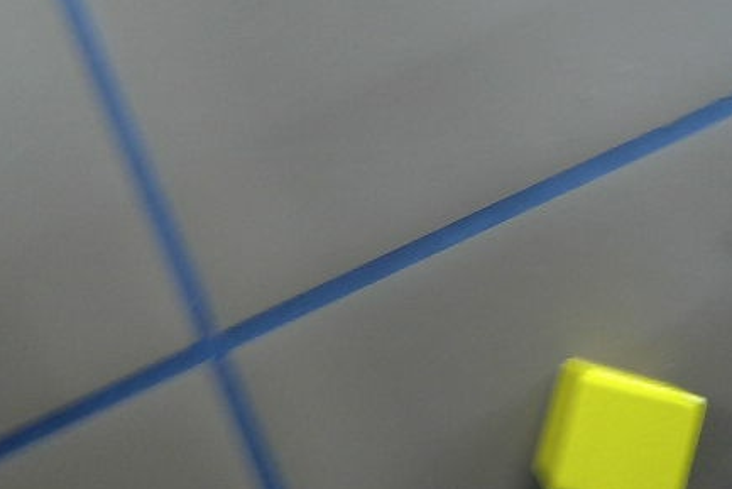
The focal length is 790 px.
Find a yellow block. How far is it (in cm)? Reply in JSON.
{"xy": [621, 430], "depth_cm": 31.5}
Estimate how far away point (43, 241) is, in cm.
36.9
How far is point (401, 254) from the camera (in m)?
0.366
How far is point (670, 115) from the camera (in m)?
0.367
